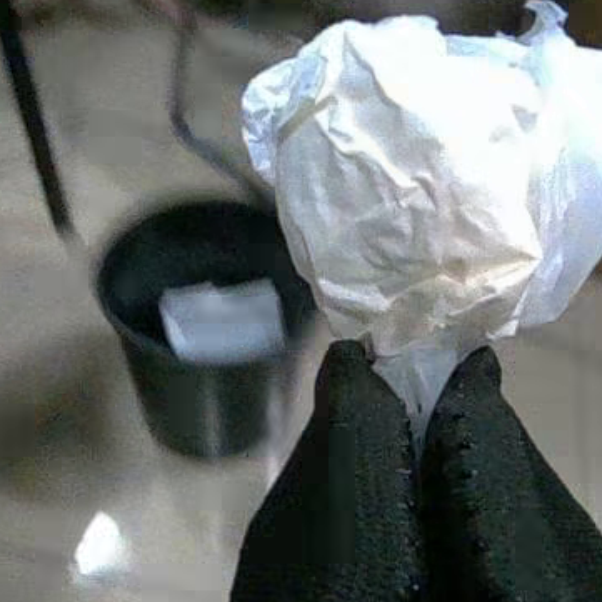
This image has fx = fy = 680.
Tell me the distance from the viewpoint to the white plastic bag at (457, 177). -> Roughly 8.0 centimeters.
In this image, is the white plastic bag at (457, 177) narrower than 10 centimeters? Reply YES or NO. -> YES
